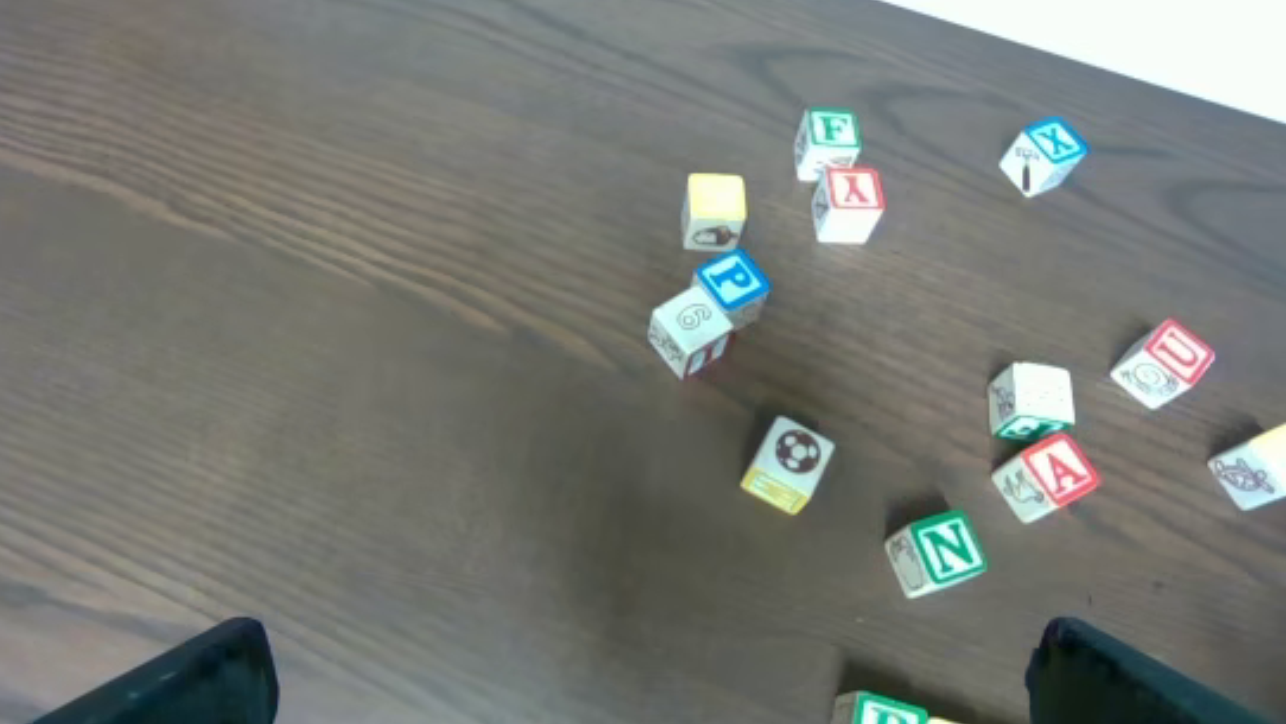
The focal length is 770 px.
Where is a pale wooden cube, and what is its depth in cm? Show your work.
Position in the image: (1270, 466)
Endpoints: (1255, 439), (1282, 498)
Span in pixels = sqrt((1282 - 1255)^2 + (498 - 439)^2) = 65 px
Actual span: about 3.1 cm
Distance = focal length * actual span / span in pixels = 770 * 3.1 / 65 = 36.7 cm
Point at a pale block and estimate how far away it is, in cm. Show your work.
Position in the image: (717, 191)
Endpoints: (684, 212), (746, 212)
Span in pixels = 746 - 684 = 62 px
Actual span: about 3.3 cm
Distance = focal length * actual span / span in pixels = 770 * 3.3 / 62 = 41.0 cm
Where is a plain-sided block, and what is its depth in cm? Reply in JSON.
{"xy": [1028, 390], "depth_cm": 38.3}
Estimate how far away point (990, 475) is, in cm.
39.4
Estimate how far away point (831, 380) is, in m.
0.410
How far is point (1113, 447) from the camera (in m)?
0.408
